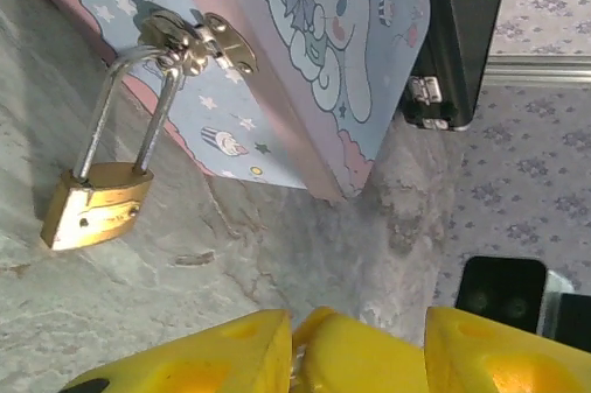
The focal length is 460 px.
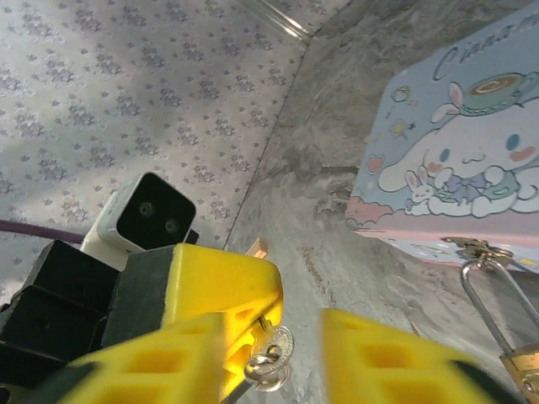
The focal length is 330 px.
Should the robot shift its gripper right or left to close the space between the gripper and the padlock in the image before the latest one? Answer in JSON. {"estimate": "left"}
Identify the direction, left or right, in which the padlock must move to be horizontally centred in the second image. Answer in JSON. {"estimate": "left"}
